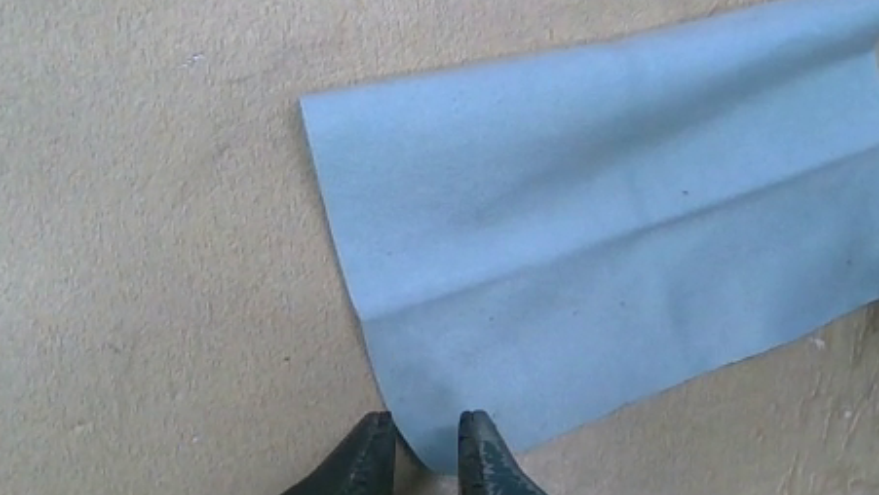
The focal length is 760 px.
the light blue cloth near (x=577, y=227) side relative to gripper (left/right) ... right
TCP approach distance the light blue cloth (centimetres) ... 4
